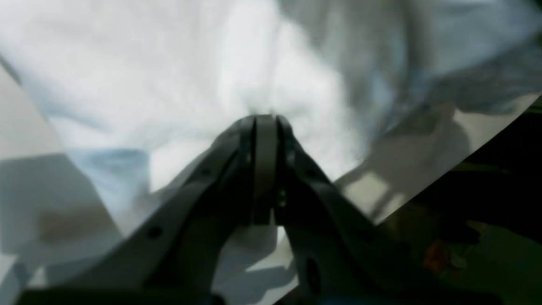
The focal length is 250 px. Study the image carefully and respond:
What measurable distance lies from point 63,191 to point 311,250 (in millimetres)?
93

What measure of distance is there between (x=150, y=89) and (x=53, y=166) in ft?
0.147

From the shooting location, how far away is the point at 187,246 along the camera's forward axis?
6.2cm

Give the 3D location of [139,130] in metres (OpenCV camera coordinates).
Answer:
(-0.052, -0.009, 0.098)

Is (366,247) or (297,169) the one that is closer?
(366,247)

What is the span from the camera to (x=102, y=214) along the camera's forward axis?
0.329ft

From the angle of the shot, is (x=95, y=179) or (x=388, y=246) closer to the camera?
(x=388, y=246)

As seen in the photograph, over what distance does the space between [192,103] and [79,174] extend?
5.1cm

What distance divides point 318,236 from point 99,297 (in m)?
0.053

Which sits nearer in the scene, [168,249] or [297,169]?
[168,249]

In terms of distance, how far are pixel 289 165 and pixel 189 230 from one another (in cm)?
4.0

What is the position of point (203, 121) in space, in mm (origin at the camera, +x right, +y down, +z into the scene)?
(-29, -13, 108)

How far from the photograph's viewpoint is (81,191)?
0.096 m

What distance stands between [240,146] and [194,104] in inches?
1.20

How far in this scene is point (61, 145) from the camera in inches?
3.53

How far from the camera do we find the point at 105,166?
98 millimetres

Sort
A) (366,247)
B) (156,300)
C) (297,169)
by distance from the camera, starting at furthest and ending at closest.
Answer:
(297,169), (366,247), (156,300)

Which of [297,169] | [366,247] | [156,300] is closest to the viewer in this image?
[156,300]

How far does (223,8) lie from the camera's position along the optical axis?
9.9 cm

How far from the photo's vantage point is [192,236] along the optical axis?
65 mm

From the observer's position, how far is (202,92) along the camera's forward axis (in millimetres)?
106

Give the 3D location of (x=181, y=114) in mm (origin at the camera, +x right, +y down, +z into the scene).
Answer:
(-37, -16, 104)

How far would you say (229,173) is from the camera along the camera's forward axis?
0.276 feet
